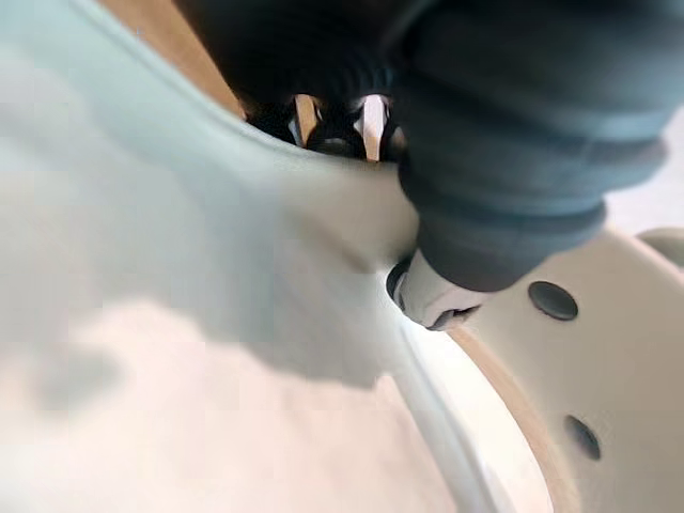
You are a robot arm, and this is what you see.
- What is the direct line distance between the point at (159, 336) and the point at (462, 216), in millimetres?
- About 95mm apart.
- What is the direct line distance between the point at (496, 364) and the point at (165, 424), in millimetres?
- About 132mm apart.
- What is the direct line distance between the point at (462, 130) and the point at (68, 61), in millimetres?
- About 139mm apart.
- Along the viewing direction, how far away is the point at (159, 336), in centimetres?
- Depth: 10.1cm.
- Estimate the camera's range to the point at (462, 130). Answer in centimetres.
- Depth: 6.1cm.
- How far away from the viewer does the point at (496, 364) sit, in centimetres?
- 14.5cm, roughly.
